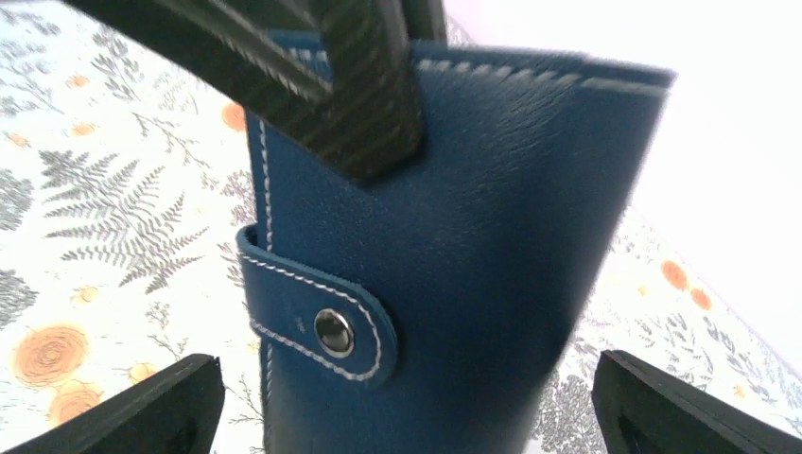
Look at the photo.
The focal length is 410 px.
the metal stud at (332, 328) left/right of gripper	left
